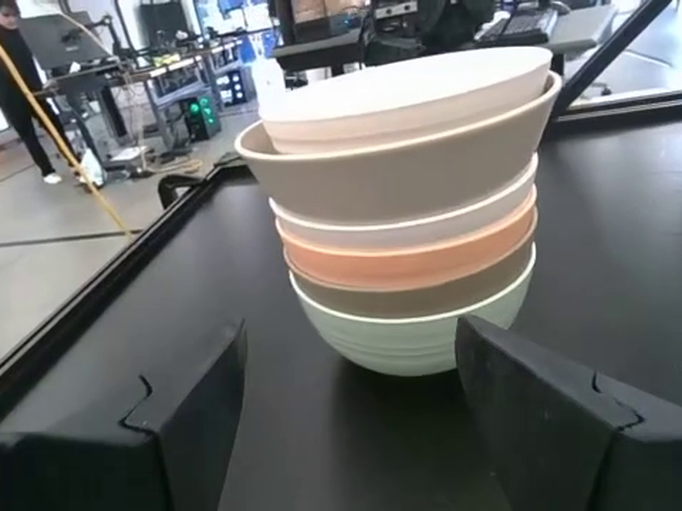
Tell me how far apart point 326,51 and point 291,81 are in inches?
6.98

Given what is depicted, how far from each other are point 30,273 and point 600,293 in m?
3.446

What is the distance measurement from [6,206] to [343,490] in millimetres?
5529

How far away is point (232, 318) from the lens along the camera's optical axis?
0.406 m

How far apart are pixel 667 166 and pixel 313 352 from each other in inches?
17.49

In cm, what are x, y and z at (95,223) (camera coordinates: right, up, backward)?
(-198.1, 25.8, -358.4)

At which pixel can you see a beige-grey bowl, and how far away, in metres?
(394, 171), 0.193 metres

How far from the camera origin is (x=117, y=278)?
1.661 feet

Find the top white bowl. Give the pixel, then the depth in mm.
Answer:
[408,85], 282 mm

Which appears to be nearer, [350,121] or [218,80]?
[350,121]

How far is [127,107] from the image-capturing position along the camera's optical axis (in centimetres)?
503.5

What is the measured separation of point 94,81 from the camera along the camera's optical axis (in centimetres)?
439.7

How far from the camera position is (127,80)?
4.560 m

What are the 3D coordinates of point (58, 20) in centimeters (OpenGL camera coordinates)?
(-261.7, 218.3, -408.7)

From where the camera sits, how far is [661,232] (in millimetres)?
408

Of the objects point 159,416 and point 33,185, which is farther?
point 33,185

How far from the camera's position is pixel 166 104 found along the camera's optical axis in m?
4.976

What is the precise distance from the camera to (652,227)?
16.33 inches

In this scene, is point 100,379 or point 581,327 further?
point 100,379
